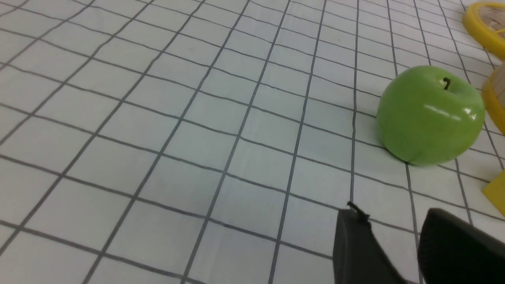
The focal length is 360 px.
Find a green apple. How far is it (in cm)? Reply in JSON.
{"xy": [430, 114], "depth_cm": 26.7}
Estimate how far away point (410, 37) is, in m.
0.482
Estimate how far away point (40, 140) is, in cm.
24.5
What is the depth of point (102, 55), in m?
0.319
